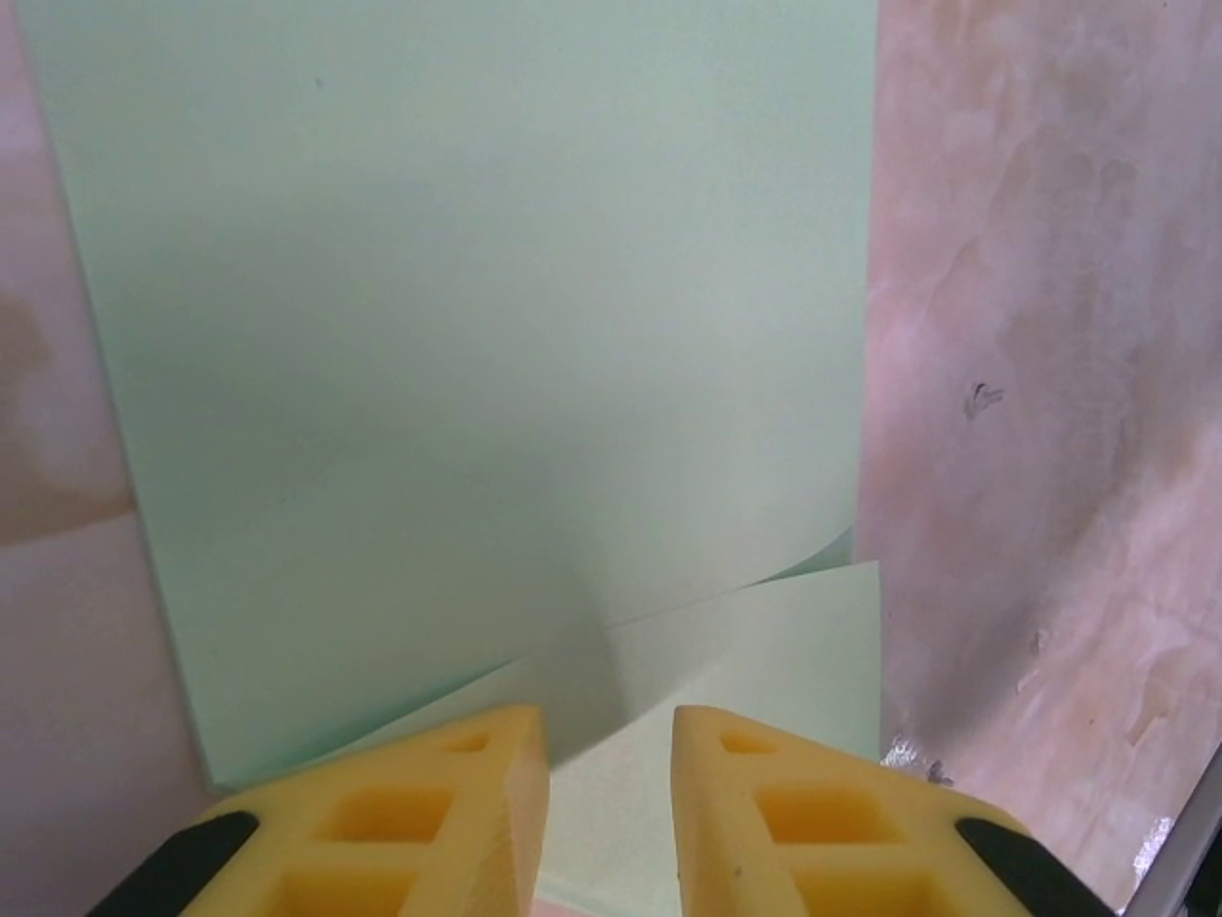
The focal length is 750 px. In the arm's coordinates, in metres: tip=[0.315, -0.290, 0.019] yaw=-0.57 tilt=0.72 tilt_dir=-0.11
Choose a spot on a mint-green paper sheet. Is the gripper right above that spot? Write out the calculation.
Mint-green paper sheet: pixel (478, 291)
Where the gripper would land: (574, 719)
Error right in the image ≈ -0.013 m
Error up in the image ≈ 0.054 m
Image right, in the arm's axes = (cos(yaw), sin(yaw)) = (cos(-0.57), sin(-0.57)) = (0.842, -0.540)
Image up, in the arm's axes = (-sin(yaw), cos(yaw)) = (0.540, 0.842)
Move = error right * image right + error up * image up = -0.013 * (0.842, -0.540) + 0.054 * (0.540, 0.842) = (0.018, 0.052) m
Target = tip + move = (0.315, -0.290) + (0.018, 0.052) = (0.333, -0.238) m
Distance to move = sqrt(0.018^2 + 0.052^2) = 0.055 m
Lined up (within 0.02 m)? 0.055 >= 0.02, so no
